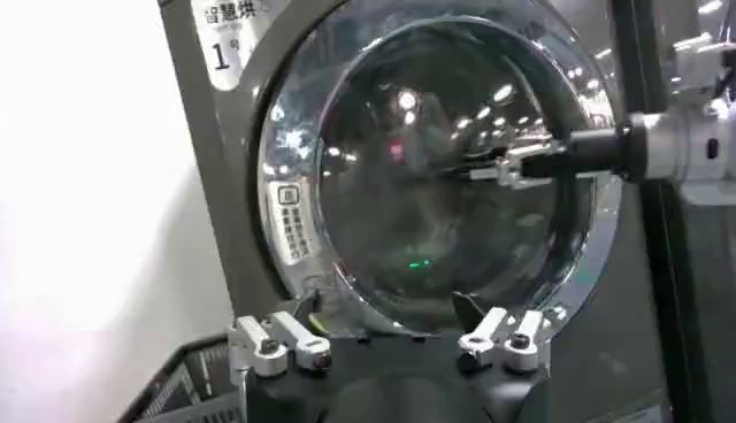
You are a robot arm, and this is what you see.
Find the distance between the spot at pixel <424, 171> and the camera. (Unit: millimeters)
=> 562 millimeters
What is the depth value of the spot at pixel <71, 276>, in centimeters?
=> 118.6 centimeters
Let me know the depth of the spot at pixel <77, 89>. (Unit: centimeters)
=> 116.5 centimeters
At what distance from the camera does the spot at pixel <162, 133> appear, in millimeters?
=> 1220 millimeters
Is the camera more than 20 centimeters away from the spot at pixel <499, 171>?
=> Yes
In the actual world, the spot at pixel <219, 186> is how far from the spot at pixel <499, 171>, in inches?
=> 13.7 inches
